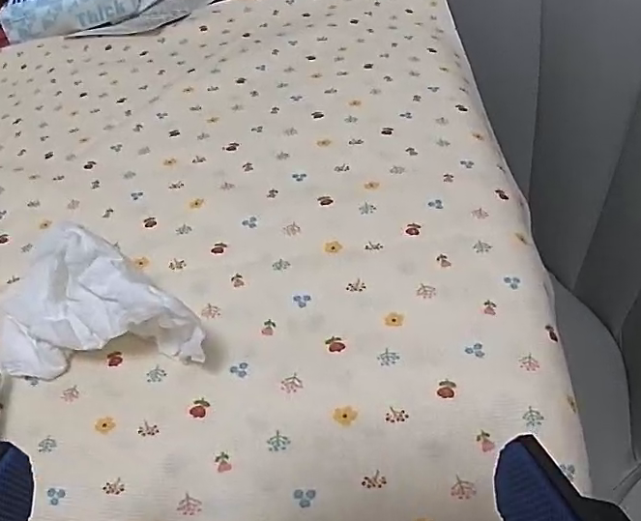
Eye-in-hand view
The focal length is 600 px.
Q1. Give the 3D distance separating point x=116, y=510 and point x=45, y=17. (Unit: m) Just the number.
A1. 0.507

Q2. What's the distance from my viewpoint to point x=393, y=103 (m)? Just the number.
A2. 0.360

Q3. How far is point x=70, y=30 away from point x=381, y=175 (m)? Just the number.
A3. 0.401

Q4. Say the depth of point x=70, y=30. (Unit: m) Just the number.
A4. 0.524

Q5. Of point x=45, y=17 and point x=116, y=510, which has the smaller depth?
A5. point x=116, y=510

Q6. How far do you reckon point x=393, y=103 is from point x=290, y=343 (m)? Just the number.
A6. 0.192

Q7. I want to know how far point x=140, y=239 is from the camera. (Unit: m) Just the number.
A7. 0.286

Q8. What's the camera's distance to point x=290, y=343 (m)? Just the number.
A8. 0.230

